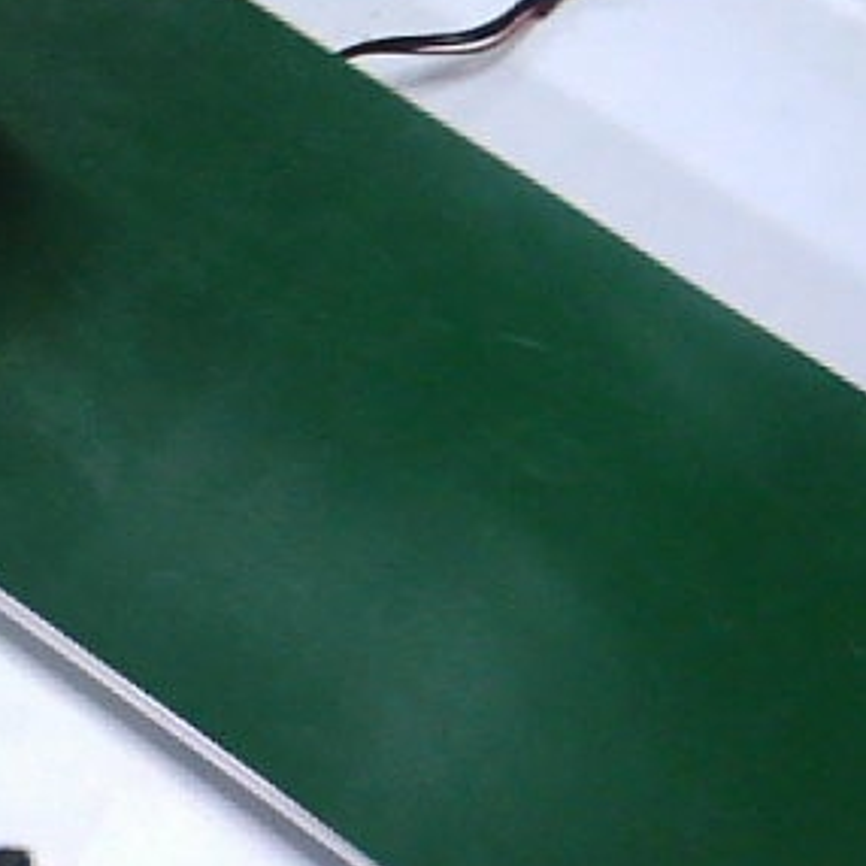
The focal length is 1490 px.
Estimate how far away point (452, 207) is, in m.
0.336
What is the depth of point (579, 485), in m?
0.316
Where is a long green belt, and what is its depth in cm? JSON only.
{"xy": [543, 570], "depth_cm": 31.0}
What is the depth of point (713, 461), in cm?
32.1
